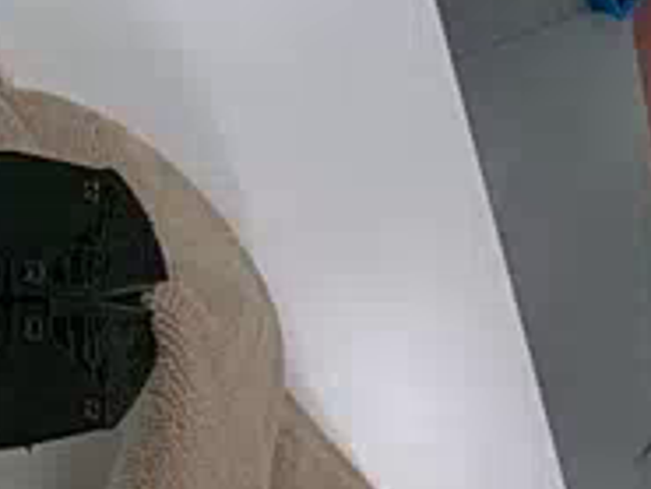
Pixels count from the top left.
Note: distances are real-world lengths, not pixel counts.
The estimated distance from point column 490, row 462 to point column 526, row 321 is 1.313 m.
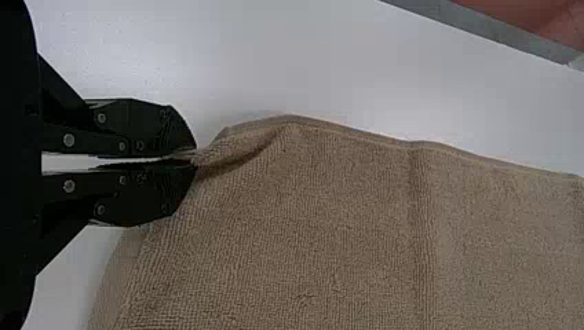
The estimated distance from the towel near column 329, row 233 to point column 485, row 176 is 0.154 m.
